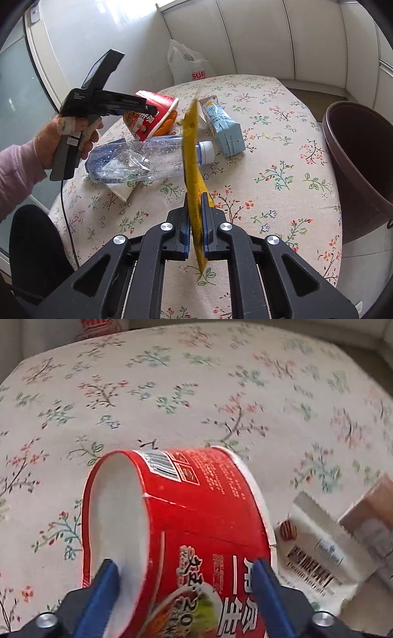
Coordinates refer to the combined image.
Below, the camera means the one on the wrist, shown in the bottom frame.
the red instant-noodle bowl at (190, 540) z distance from camera ... 0.098 meters.
camera range to the spot at (171, 363) ... 0.300 meters.
the spot at (223, 609) or the spot at (246, 403) in front ... The spot at (223, 609).
point-to-point distance the red instant-noodle bowl at (190, 540)–the white barcoded wrapper at (320, 553) ... 0.112 meters.
